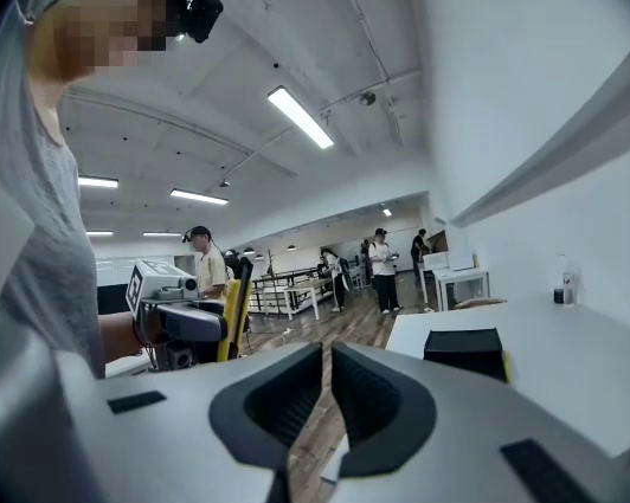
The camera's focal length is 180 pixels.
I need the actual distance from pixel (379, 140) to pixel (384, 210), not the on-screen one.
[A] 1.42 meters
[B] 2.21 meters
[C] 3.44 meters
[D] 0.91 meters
B
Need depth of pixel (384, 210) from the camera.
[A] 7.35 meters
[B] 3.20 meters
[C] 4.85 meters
C
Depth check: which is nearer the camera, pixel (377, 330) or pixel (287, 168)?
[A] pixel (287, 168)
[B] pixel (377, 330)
B
